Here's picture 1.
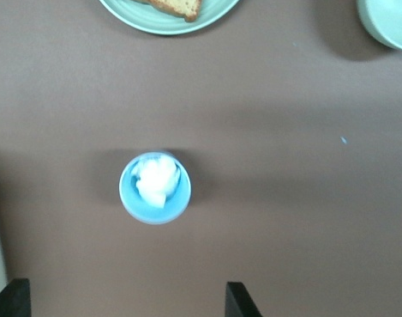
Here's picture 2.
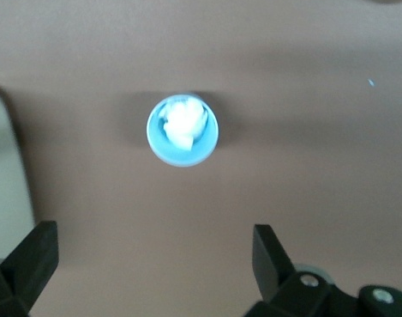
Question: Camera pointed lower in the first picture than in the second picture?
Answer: no

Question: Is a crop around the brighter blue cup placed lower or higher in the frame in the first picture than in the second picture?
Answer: lower

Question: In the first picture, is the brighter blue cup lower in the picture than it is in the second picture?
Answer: yes

